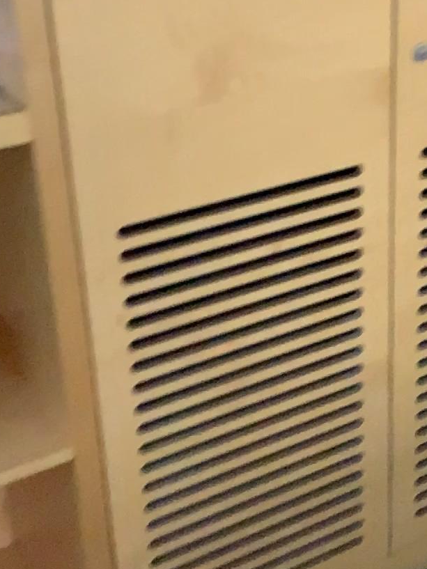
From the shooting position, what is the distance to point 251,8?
60.0 inches

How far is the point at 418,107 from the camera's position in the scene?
1.74 meters

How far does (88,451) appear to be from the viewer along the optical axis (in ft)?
5.68

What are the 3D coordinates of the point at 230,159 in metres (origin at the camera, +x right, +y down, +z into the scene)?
(0.02, -0.18, 1.62)

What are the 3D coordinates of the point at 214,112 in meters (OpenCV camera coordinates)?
(0.00, -0.24, 1.57)

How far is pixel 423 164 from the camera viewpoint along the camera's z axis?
1795 millimetres

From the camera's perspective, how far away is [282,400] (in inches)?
72.9

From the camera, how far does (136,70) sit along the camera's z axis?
58.4 inches

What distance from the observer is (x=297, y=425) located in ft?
6.21

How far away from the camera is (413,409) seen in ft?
6.59

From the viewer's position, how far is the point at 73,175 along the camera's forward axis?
1511 mm
